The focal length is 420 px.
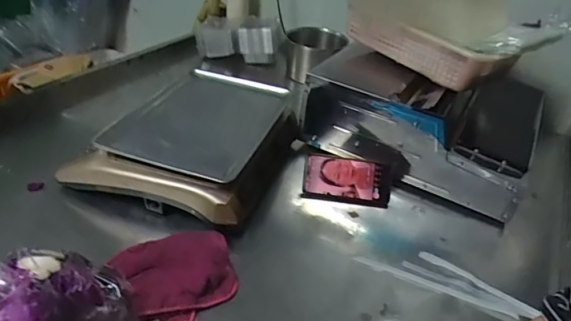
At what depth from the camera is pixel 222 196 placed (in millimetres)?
634

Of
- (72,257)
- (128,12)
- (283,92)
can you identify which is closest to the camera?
(72,257)

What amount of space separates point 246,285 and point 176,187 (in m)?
0.184

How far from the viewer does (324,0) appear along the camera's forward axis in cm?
123.4

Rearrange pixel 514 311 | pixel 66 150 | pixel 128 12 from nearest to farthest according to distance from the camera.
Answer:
pixel 514 311 < pixel 66 150 < pixel 128 12

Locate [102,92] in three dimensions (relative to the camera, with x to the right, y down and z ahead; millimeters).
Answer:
(-443, -164, 1014)

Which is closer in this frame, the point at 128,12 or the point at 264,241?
the point at 264,241

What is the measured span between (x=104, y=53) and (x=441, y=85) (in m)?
1.416

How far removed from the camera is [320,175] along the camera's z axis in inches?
30.35

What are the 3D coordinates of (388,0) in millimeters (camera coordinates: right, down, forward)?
(212, -330, 862)

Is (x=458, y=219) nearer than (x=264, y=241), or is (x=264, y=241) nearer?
(x=264, y=241)

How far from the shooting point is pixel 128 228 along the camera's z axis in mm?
724

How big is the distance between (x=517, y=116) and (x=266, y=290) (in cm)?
80.9

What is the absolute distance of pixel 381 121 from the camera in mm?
783

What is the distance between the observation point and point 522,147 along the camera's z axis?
3.513ft

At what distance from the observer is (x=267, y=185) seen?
2.584 ft

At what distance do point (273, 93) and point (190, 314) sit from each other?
1.501 feet

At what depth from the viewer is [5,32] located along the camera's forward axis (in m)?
1.662

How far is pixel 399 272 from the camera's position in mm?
637

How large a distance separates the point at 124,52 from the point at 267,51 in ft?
2.787

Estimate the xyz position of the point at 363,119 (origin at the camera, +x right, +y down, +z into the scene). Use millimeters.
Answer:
(150, -78, 804)

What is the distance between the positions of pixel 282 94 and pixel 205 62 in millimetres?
473

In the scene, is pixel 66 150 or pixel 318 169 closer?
pixel 318 169
